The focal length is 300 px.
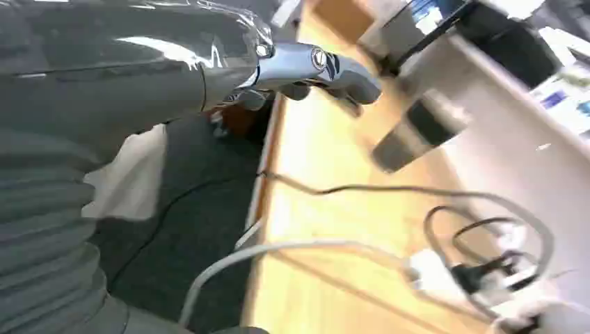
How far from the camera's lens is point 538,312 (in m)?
0.39

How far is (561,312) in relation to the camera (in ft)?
1.21

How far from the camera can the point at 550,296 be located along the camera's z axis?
387 millimetres

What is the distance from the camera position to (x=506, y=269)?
1.241 feet

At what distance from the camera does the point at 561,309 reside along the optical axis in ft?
1.23
